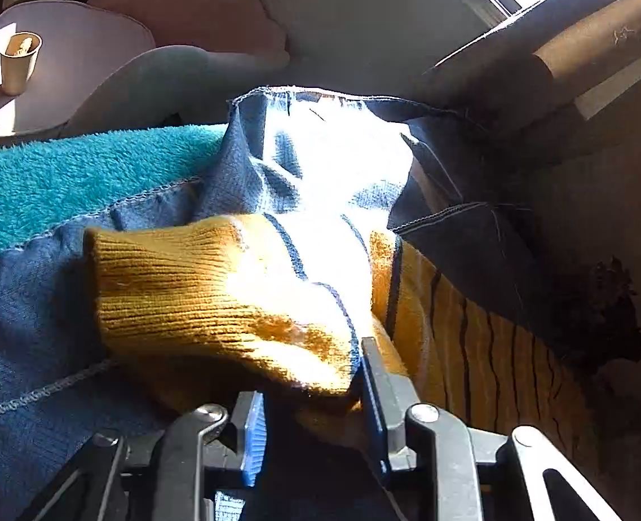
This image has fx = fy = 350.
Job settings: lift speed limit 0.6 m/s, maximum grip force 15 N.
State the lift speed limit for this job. 0.6 m/s
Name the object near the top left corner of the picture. A paper cup
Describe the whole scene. A two-jawed gripper reaches toward a pile of fabric in strong sunlight. A mustard-yellow knitted item with dark stripes lies over blue cloth with pale stitching, with fluffy teal fabric to the left. A paper cup sits on a rounded surface in the background.
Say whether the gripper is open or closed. The gripper is open, with a gap between its two jaws.
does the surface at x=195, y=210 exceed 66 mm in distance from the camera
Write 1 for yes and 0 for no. 1
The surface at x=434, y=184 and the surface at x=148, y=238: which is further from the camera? surface at x=434, y=184
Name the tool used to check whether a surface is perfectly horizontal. A spirit level
